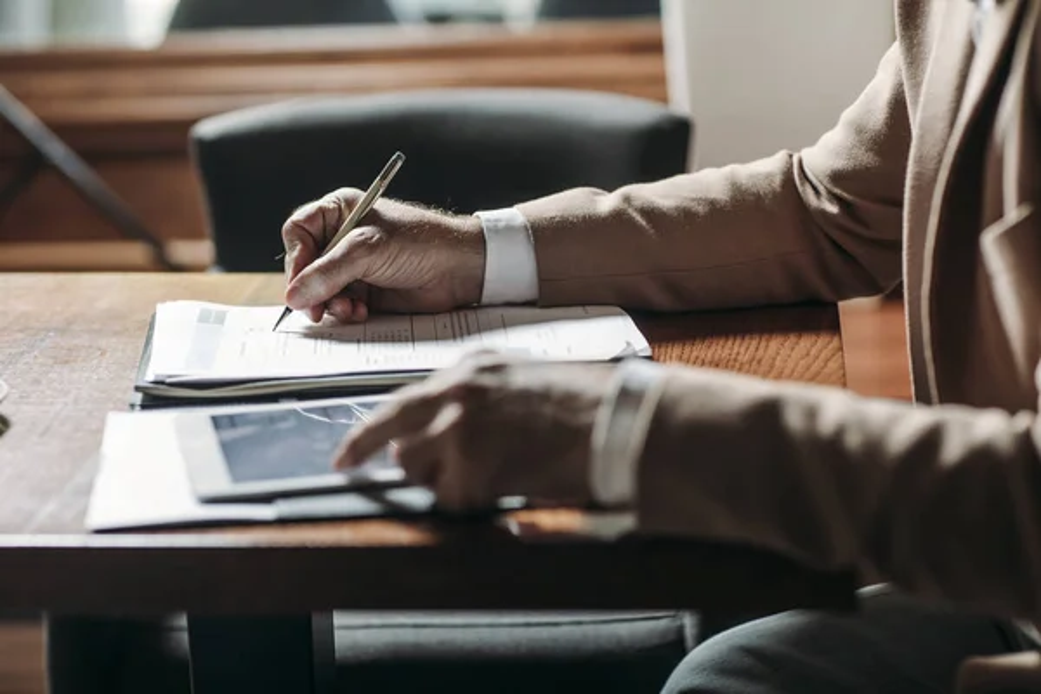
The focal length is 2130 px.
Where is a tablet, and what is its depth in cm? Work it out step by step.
Location: (278, 450)
Opposite edges: (181, 451), (389, 450)
Span in the image = √((389 − 181)² + (451 − 450)²) = 208 px
Actual span ≈ 10.8 cm
Distance from the camera = focal length × actual span ÷ span in the image = 2130 × 10.8 ÷ 208 = 110.6 cm
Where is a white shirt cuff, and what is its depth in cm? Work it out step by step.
Location: (623, 431)
Opposite edges: (604, 505), (641, 360)
Span in the image = √((641 − 604)² + (505 − 360)²) = 150 px
Actual span ≈ 7.2 cm
Distance from the camera = focal length × actual span ÷ span in the image = 2130 × 7.2 ÷ 150 = 102.2 cm
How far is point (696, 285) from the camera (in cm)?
136.1
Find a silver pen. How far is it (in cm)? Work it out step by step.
Location: (358, 212)
Opposite edges: (271, 330), (401, 153)
Span in the image = √((401 − 271)² + (330 − 153)²) = 220 px
Actual span ≈ 13.7 cm
Distance from the camera = focal length × actual span ÷ span in the image = 2130 × 13.7 ÷ 220 = 132.6 cm
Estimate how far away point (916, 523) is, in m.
1.011
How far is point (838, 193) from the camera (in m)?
1.375
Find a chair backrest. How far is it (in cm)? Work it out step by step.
Location: (434, 148)
Opposite edges: (202, 179), (687, 127)
Span in the image = √((687 − 202)² + (179 − 127)²) = 488 px
Actual span ≈ 41.6 cm
Distance from the camera = focal length × actual span ÷ span in the image = 2130 × 41.6 ÷ 488 = 181.6 cm
